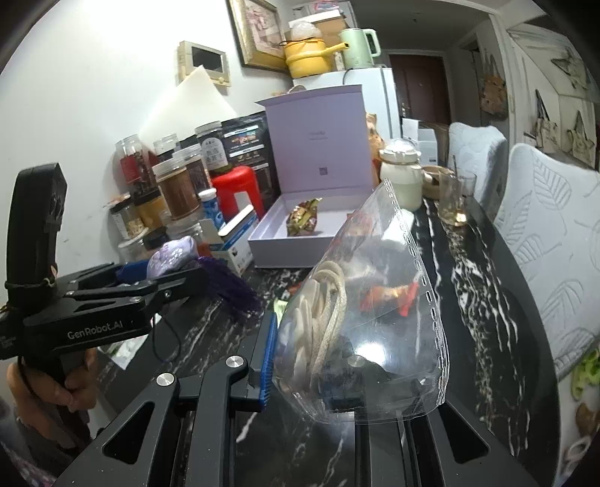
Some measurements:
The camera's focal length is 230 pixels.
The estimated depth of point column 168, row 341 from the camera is 12 inches.
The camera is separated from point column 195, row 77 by 19 inches.
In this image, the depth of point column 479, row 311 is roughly 9 inches.
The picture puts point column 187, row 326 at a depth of 13 inches.
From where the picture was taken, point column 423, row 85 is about 97 inches away.
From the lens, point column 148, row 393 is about 2 inches away.
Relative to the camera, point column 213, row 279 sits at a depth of 7 inches.
